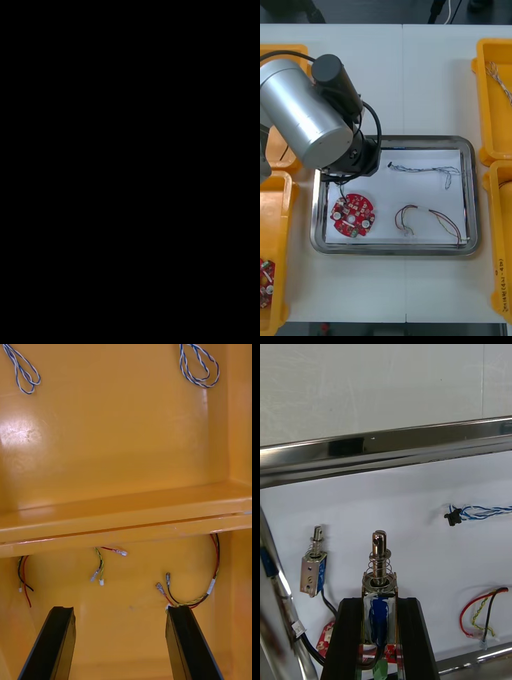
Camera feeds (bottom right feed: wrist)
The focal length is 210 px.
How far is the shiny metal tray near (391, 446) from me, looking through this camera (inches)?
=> About 4.7 in
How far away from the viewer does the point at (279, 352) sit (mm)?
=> About 124 mm
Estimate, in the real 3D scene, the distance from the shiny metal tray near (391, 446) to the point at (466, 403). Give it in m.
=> About 0.079 m
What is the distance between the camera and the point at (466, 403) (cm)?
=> About 15.2 cm
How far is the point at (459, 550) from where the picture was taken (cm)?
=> About 18.3 cm
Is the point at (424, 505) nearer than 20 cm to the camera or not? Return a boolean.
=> True
